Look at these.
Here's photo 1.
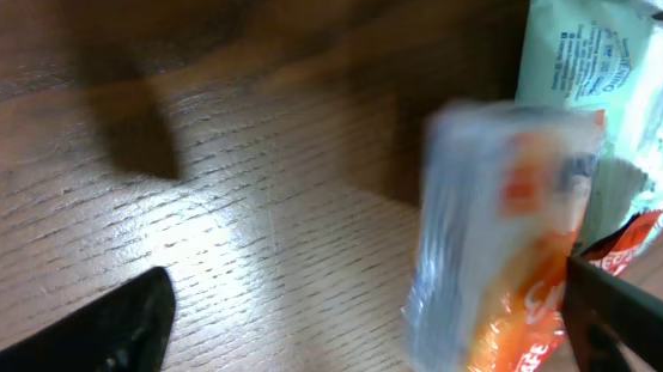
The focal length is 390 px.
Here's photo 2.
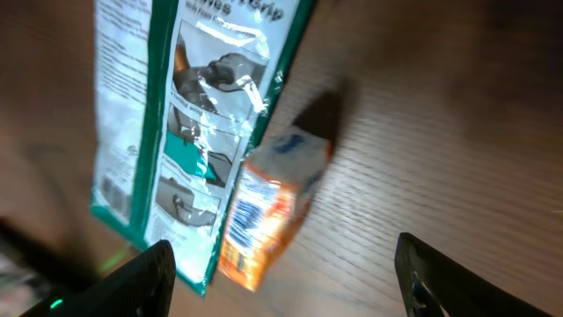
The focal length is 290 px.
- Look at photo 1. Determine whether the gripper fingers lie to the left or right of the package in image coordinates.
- left
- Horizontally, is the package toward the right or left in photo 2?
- left
